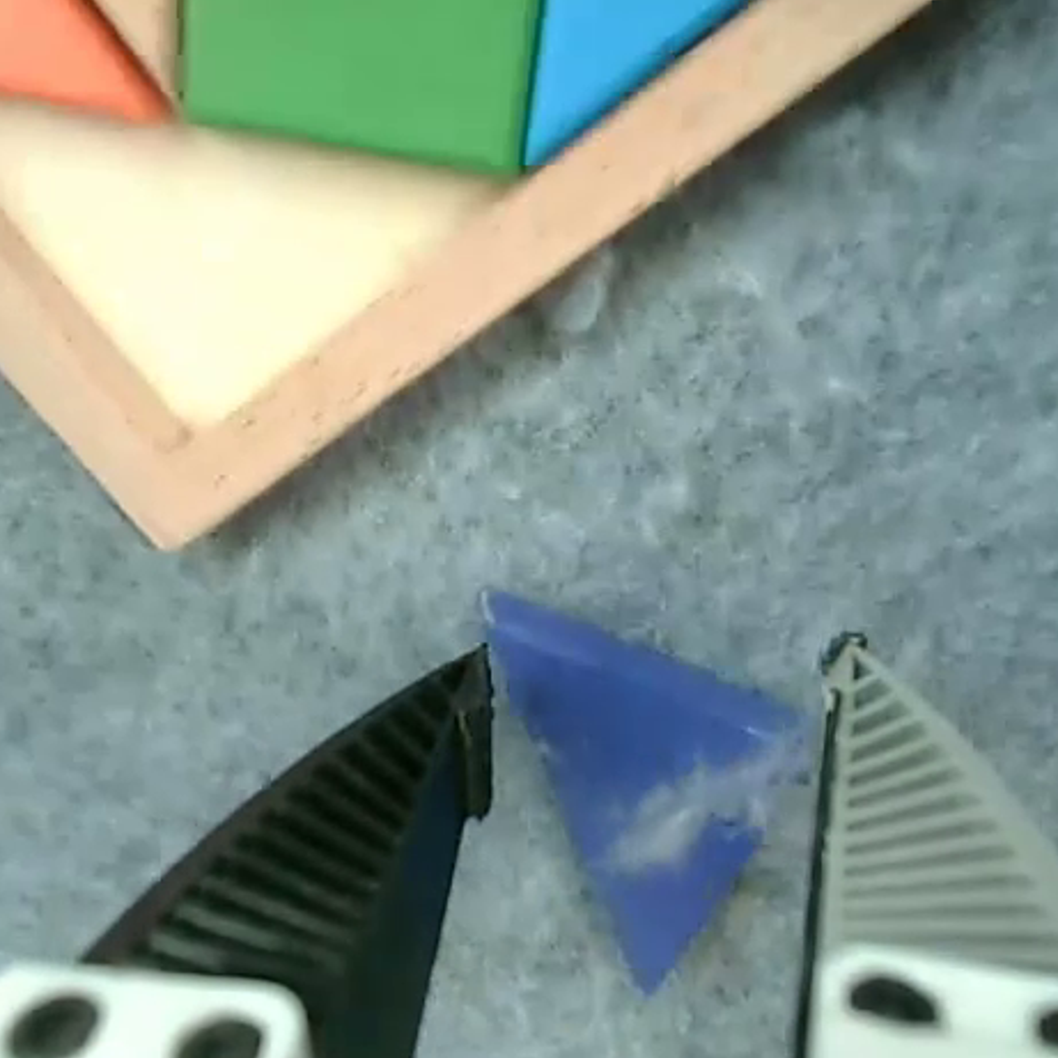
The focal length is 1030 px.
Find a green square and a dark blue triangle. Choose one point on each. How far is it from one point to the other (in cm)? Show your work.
Green square: at (393, 67), depth ≈ 10.4 cm
Dark blue triangle: at (597, 721), depth ≈ 13.1 cm
Difference in the image plane ≈ 7.4 cm
Depth difference = 13.1 - 10.4 = 2.7 cm
Straight-line distance = √(difference in the image plane² + depth difference²) = √(7.4² + 2.7²) = 7.9 cm
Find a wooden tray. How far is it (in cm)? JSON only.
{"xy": [203, 301], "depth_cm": 12.1}
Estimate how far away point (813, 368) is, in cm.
12.1
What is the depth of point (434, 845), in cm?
10.8
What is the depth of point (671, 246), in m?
0.118
